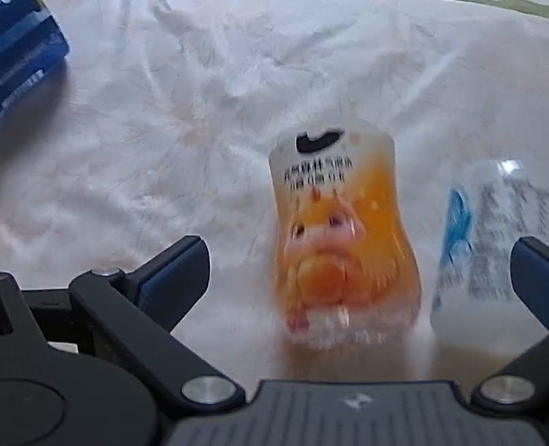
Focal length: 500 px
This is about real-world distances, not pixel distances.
How far apart, point to point, are the spot at (290, 168) and the spot at (279, 117)? Use a full sentence.
=> A string stretched from the spot at (290, 168) to the spot at (279, 117) would measure 0.073 metres.
Along the viewing direction, how far away is the spot at (43, 232)? Use a full sentence.
=> Measured from the camera, the spot at (43, 232) is 0.254 metres away.
From the camera, how far is the spot at (290, 168)? Use a full sentence.
=> In camera coordinates, the spot at (290, 168) has a depth of 0.209 metres.
Could you estimate how far the spot at (248, 36) is from the camera? Use a full sentence.
=> Measured from the camera, the spot at (248, 36) is 0.294 metres away.
What's the extra depth of the spot at (152, 4) beyond the spot at (134, 216)? Use a full sentence.
=> From the camera, the spot at (152, 4) is more distant than the spot at (134, 216) by 0.052 metres.
Give me the range from the camera to the spot at (89, 260). Use a full sentence.
=> The photo places the spot at (89, 260) at a depth of 0.248 metres.
From the camera, how far is the spot at (279, 117)? Use a full sentence.
=> From the viewpoint of this photo, the spot at (279, 117) is 0.273 metres away.
For the log: distance between the spot at (134, 216) and the spot at (89, 260)? Use a full sentence.
=> Measured in 3D, the distance from the spot at (134, 216) to the spot at (89, 260) is 0.033 metres.
